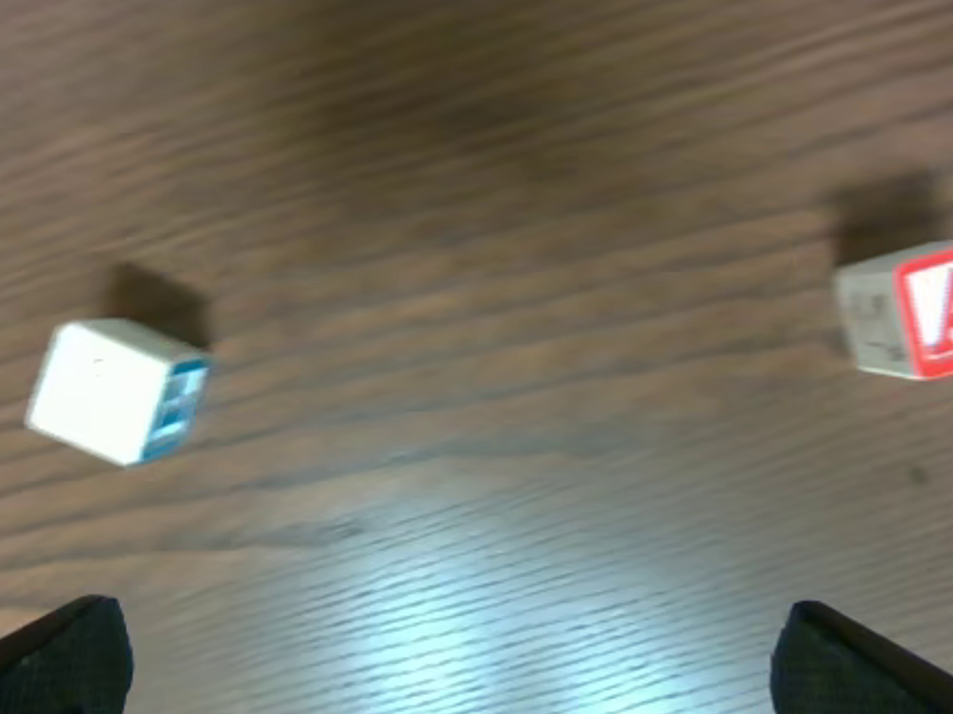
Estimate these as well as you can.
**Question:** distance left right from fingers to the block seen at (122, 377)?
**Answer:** left 8.3 centimeters

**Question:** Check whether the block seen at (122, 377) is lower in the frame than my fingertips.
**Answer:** no

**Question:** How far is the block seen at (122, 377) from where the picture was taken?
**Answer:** 18.4 centimeters

